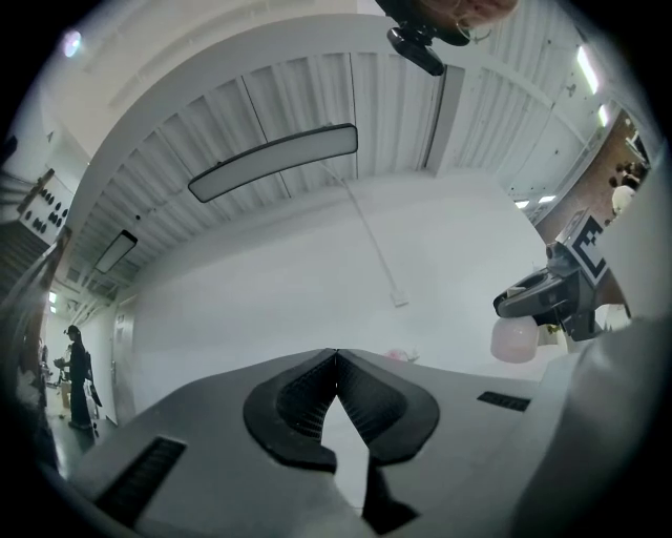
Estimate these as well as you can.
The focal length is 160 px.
(1) Depth reading at the point at (375,249)?
Solution: Approximately 44.6 inches.
(2) What's the distance to the point at (437,358) from the camera position?
Solution: Its depth is about 30.5 inches.
(3) which is nearer, the point at (403,269) or the point at (266,195)
Solution: Going with the point at (403,269).
(4) What depth would a depth sensor at the camera report for the point at (331,330)?
Solution: I'd estimate 36.8 inches.
(5) i need the depth for the point at (350,310)
Solution: Approximately 38.2 inches.
(6) Tell me the distance from the viewpoint to the point at (445,312).
Solution: That's 34.6 inches.
(7) How far apart, point to point, are the point at (350,310) and the point at (375,249)?
Solution: They're about 18.8 inches apart.
(8) What's the distance between the point at (266,195) and the point at (403,269)?
Solution: roughly 56.3 inches
